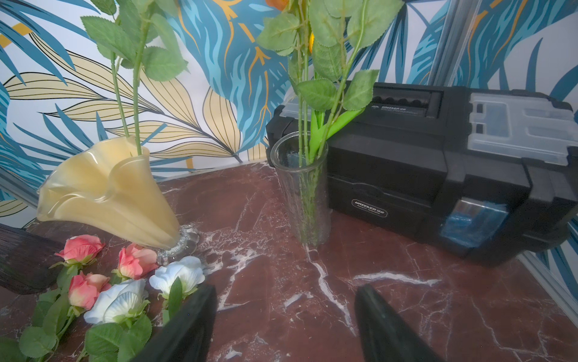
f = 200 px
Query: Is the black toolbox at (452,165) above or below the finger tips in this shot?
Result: In the shot, the black toolbox at (452,165) is above the finger tips.
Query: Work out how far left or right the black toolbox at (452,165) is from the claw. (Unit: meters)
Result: 0.201 m right, more or less.
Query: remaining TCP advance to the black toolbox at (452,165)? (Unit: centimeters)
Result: Approximately 16.4 cm.
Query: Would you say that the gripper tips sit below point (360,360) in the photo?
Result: No.
